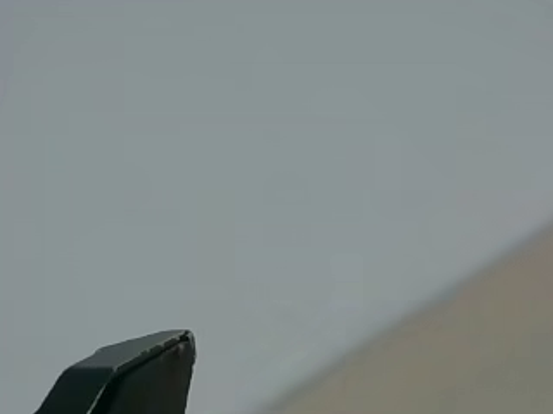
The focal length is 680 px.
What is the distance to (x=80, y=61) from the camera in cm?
54.5

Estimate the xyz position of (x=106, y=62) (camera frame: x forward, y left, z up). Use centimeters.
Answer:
(54.9, 12.9, 11.0)

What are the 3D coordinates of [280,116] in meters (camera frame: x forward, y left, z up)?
(0.585, -0.005, 0.075)

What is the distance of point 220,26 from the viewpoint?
559mm

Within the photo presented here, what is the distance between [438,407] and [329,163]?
0.775 feet

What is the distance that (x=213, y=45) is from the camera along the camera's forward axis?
0.561m

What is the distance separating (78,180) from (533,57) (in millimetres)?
413

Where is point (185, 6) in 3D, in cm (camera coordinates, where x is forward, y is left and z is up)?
(55.1, 6.9, 15.4)

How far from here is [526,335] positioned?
0.481 m

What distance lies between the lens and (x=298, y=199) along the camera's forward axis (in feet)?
1.982

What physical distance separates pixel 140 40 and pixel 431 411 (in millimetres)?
356

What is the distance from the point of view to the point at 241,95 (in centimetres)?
57.4

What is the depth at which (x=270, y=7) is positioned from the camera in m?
0.563

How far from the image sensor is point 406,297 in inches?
25.26

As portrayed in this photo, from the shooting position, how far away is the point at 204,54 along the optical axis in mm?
561

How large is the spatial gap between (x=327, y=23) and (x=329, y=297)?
0.241 meters
